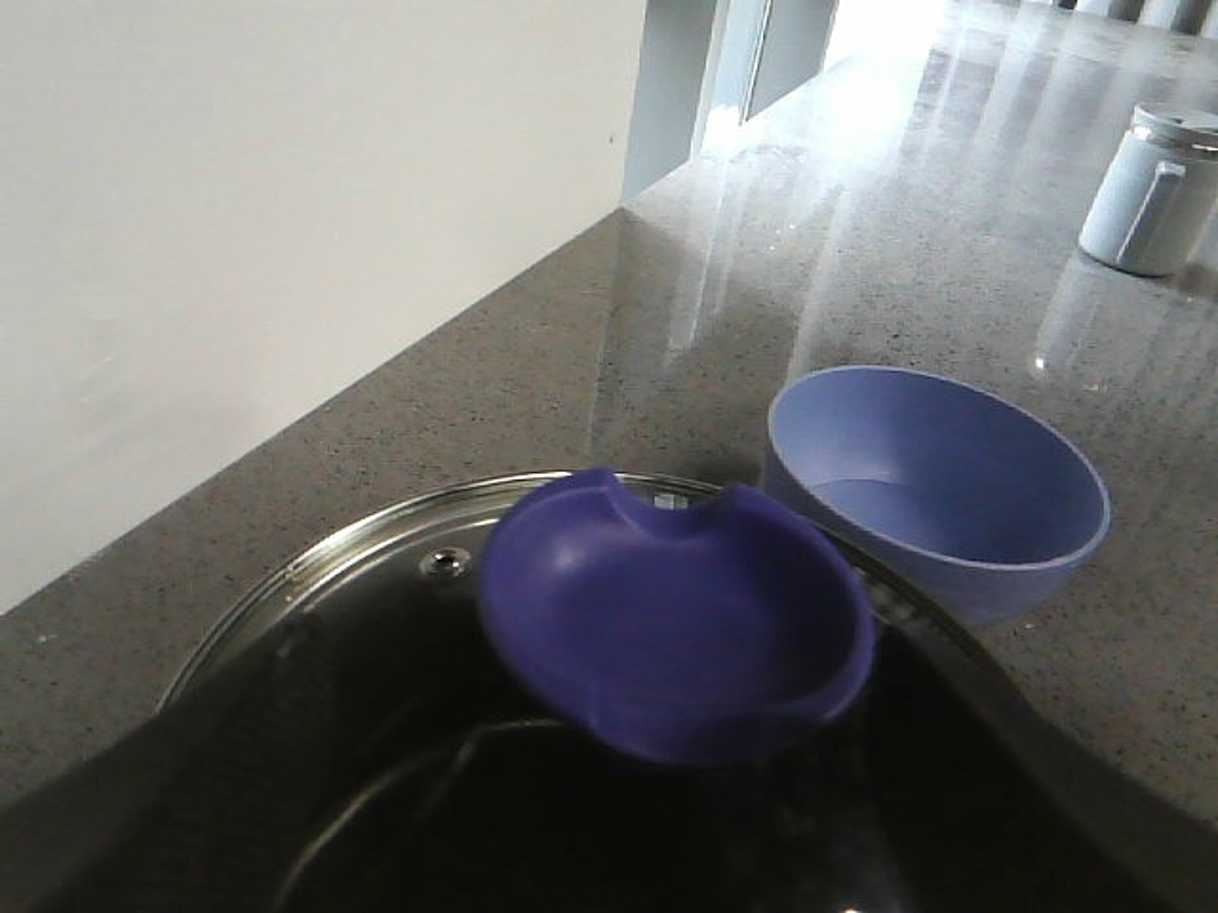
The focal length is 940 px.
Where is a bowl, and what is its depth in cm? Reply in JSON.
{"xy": [942, 487], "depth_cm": 49.1}
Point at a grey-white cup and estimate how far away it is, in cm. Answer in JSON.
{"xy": [1152, 181], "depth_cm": 78.1}
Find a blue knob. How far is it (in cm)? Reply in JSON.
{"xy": [676, 607], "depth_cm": 15.4}
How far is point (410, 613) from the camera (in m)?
0.216
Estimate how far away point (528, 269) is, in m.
0.674
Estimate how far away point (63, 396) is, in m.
0.354
